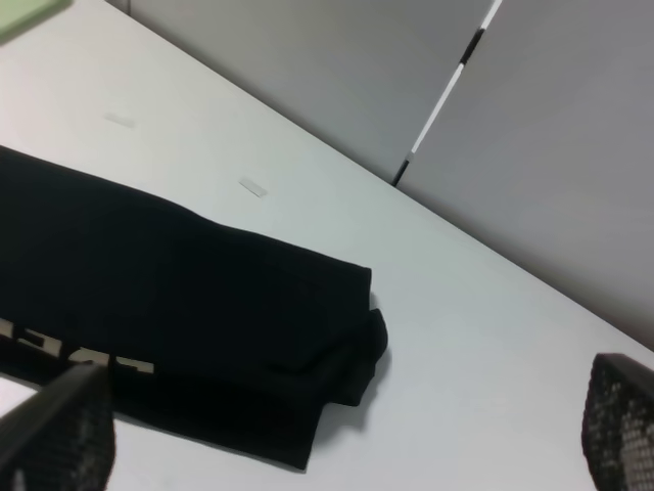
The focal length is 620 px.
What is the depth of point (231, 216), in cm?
67.1
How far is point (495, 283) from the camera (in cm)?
72.7
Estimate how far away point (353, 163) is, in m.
0.764
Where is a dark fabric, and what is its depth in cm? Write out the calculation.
Position in the image: (258, 329)
Edges: (135, 416), (203, 218)
Size in pixels = √((203 - 135)² + (416 - 218)²) = 209 px
Actual size ≈ 20.1 cm
Depth = focal length × actual size / size in pixels = 620 × 20.1 / 209 = 59.6 cm
